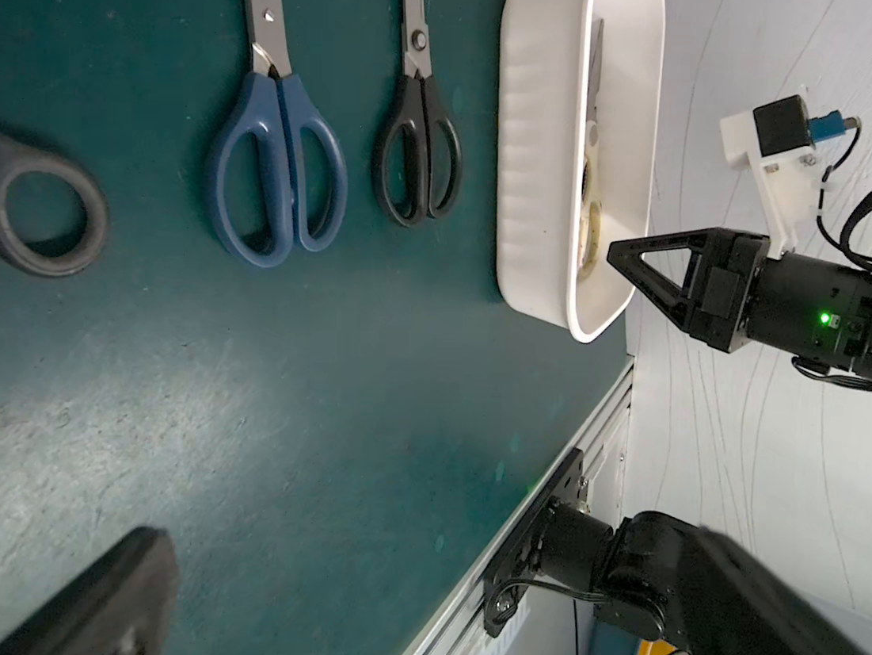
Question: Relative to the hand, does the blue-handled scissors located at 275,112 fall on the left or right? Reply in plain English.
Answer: In the photo, the blue-handled scissors located at 275,112 is found to the left of the gripper.

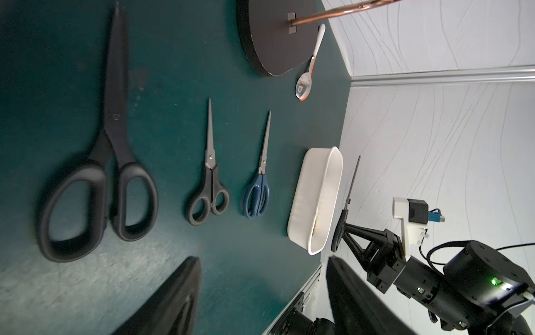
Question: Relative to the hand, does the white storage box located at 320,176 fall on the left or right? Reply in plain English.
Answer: In the photo, the white storage box located at 320,176 is found to the right of the gripper.

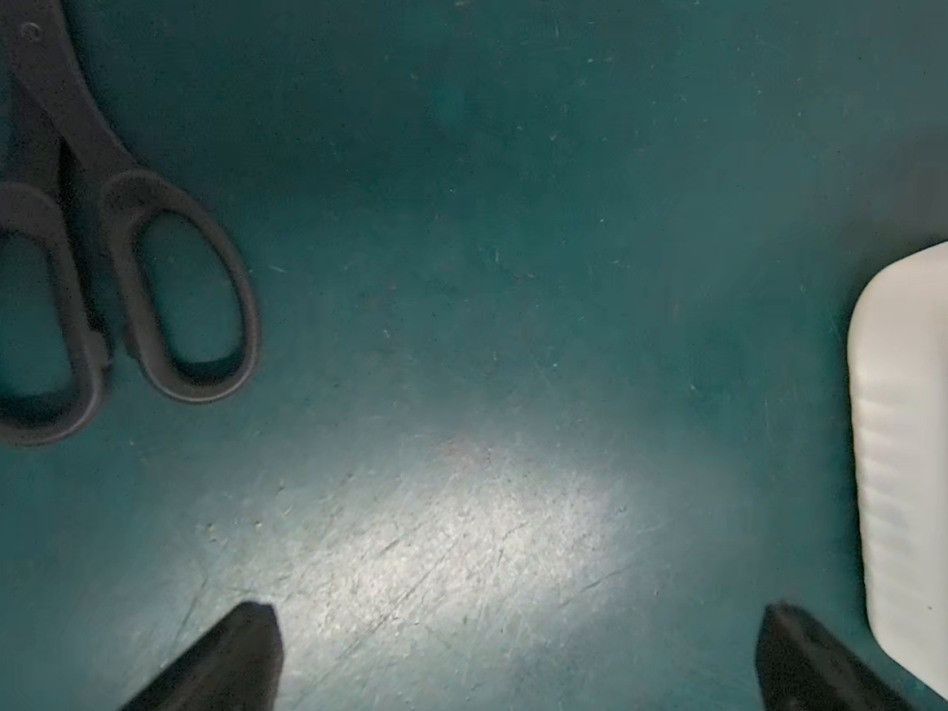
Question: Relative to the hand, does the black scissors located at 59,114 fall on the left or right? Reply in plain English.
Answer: In the photo, the black scissors located at 59,114 is found to the left of the gripper.

